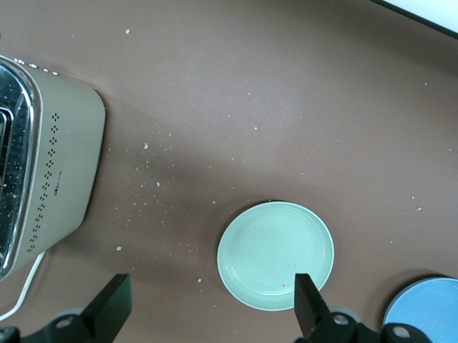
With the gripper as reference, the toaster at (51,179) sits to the left.
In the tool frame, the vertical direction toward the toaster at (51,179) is up.
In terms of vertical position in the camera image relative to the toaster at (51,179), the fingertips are further down.
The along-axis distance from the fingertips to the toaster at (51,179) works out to 15.9 cm.
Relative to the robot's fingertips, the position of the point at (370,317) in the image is lower.
